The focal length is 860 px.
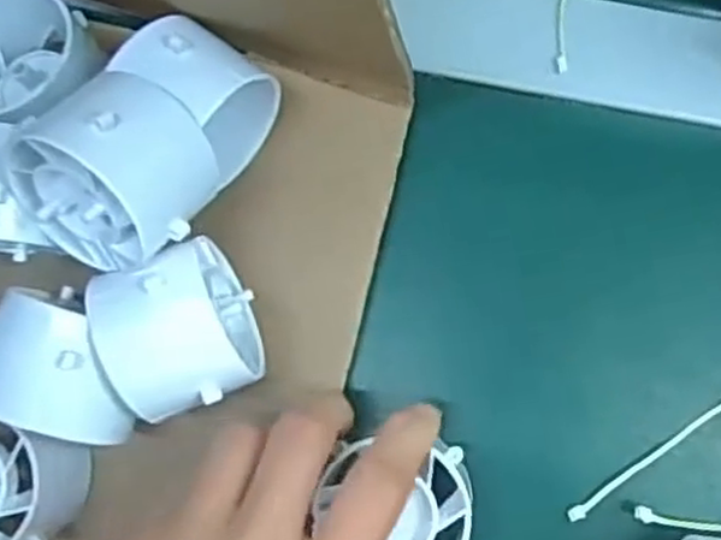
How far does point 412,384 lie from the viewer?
0.999 feet

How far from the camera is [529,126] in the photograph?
0.312 m

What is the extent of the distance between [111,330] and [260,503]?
6.5cm

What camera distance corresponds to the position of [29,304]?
262 mm

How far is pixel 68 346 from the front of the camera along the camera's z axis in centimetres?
25.5

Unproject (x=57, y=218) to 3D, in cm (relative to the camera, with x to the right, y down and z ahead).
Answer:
(-8.7, -1.5, 26.1)

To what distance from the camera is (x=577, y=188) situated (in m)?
0.315

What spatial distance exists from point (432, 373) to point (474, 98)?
0.332 ft

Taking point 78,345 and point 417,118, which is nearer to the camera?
point 78,345

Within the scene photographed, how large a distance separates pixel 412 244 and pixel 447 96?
0.180 ft

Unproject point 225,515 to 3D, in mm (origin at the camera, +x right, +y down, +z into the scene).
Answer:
(-35, 66, 236)

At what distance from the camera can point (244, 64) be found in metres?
0.270

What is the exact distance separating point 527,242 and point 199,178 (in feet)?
0.411

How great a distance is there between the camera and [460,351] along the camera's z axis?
0.310 meters

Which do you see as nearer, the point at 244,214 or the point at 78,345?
the point at 78,345

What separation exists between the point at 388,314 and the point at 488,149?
7.1cm

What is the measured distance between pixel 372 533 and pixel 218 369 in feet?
0.220

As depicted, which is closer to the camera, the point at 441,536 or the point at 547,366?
the point at 441,536

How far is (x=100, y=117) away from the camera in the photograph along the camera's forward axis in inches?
9.31

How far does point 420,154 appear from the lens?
30.7 centimetres

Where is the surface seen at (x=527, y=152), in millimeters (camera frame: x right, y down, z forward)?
(63, -44, 314)
